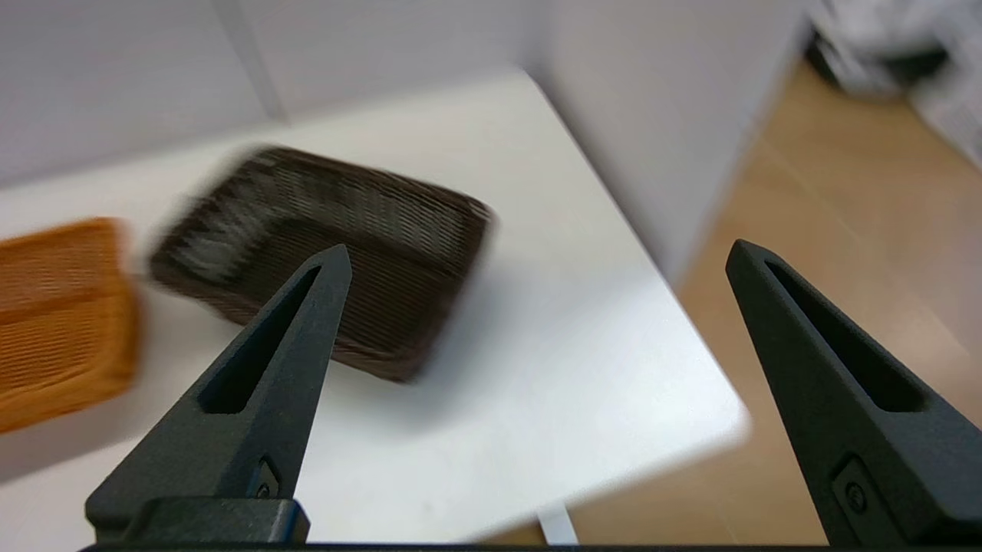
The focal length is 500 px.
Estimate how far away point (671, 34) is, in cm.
47.1
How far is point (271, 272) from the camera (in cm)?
56.2
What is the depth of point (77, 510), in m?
0.441
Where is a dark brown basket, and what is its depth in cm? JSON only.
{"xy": [338, 230], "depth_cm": 59.2}
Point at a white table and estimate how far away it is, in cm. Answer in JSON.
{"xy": [536, 344], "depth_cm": 51.2}
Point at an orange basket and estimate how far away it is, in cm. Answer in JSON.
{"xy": [53, 307], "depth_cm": 55.3}
